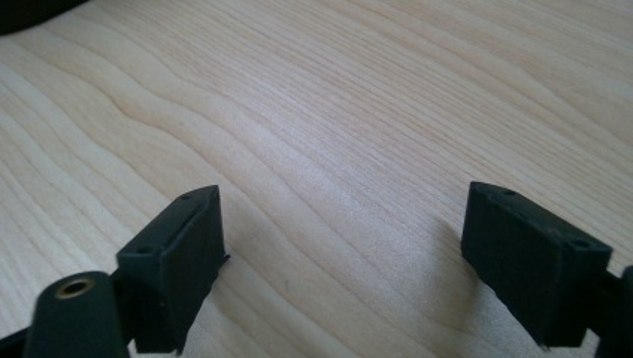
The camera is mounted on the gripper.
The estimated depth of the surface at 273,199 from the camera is 113 mm.
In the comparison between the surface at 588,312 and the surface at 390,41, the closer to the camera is the surface at 588,312.
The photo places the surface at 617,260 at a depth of 102 mm.
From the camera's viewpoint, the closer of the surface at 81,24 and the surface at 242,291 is the surface at 242,291.
